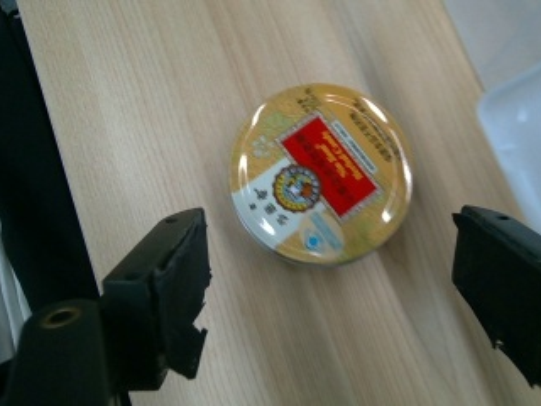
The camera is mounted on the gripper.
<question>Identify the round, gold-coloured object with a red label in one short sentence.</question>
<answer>It is a round candy tin.</answer>
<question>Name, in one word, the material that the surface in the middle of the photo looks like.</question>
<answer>Wood</answer>
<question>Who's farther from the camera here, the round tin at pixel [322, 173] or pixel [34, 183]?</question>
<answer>pixel [34, 183]</answer>
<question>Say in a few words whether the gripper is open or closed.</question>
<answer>It is open.</answer>
